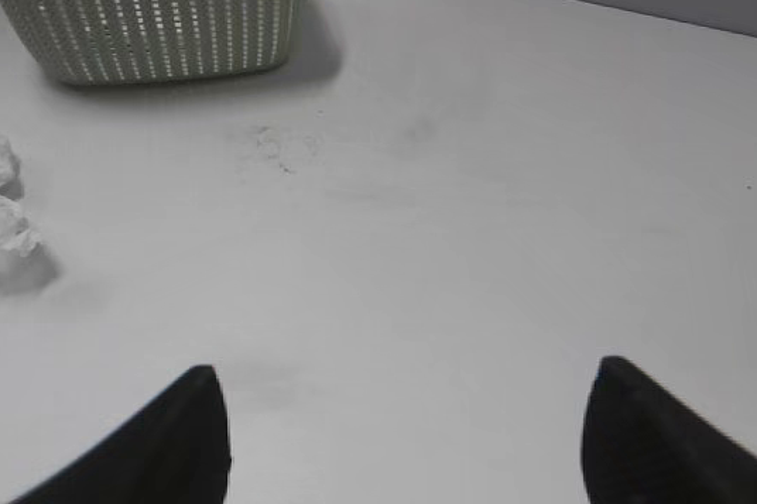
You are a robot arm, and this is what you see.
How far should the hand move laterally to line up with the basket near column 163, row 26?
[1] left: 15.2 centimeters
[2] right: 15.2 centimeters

[1]

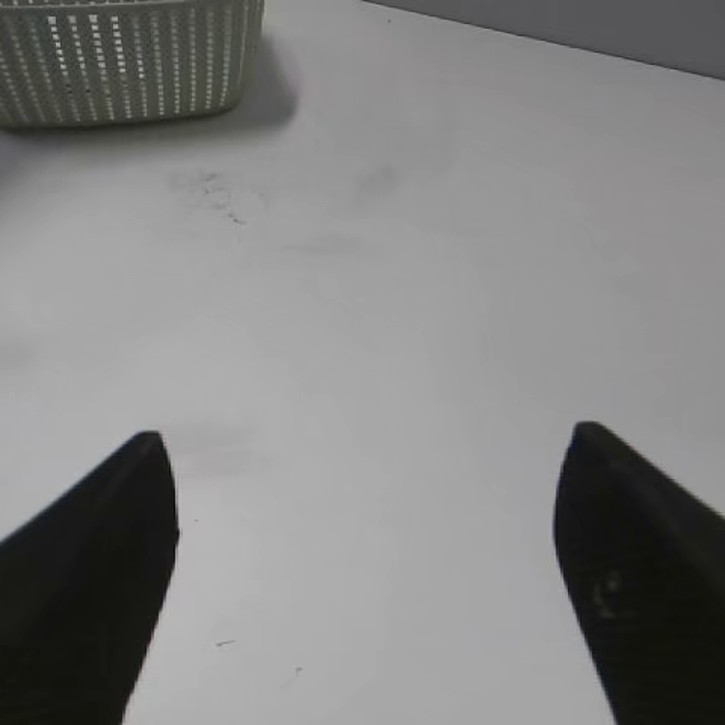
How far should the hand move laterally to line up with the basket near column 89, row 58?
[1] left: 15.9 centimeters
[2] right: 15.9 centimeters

[1]

